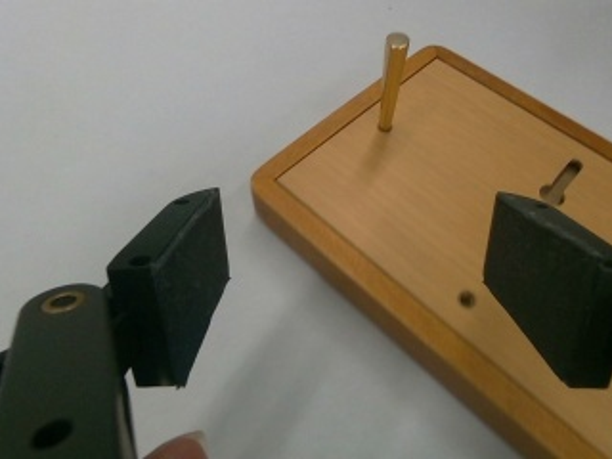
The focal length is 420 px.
> Find the board. Give the pixel, then the depth in metres.
<421, 213>, 0.146 m
> Measure how far the point at <396, 312> and the point at <318, 35> are from each other. Report lengths in metres. Leave out the unit.
0.170
> Does the point at <123, 318> or the upright brass pin sit farther from the camera?
upright brass pin
